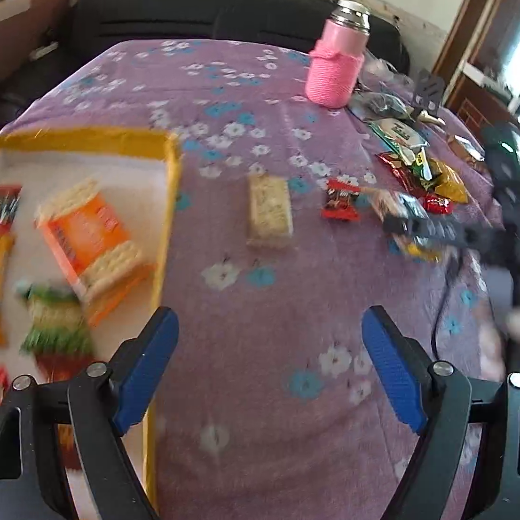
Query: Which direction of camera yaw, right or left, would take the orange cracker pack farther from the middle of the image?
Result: Right.
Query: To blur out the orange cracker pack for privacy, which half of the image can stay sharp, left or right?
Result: Right.
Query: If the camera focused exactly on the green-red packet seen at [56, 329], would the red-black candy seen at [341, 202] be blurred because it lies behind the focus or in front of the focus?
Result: Behind the focus.
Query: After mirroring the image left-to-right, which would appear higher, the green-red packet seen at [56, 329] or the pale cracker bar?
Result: The pale cracker bar.
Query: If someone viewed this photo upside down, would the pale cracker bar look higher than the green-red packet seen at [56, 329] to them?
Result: No.
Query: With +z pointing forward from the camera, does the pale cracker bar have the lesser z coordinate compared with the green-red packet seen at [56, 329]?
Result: No.
